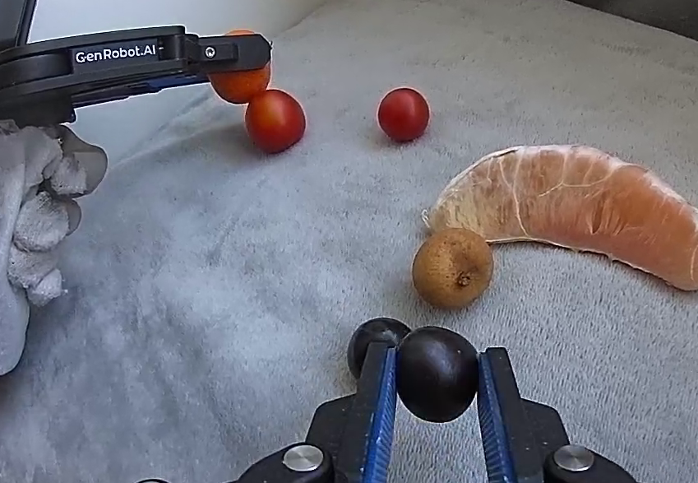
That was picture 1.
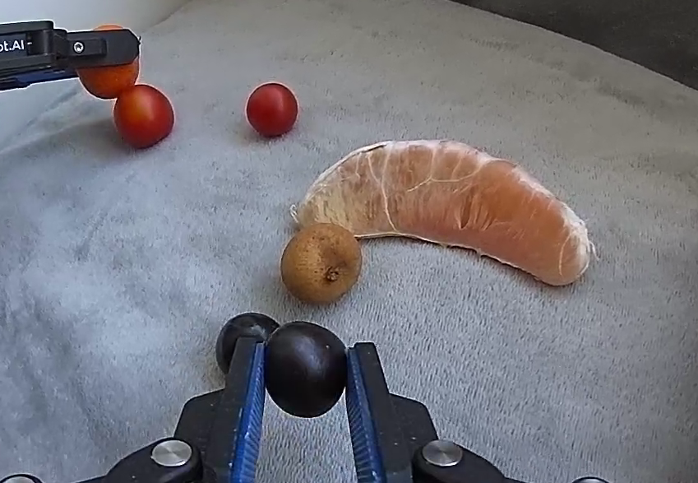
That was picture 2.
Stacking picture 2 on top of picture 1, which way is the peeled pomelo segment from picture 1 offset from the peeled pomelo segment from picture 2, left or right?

Right

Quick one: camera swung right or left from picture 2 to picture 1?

Left

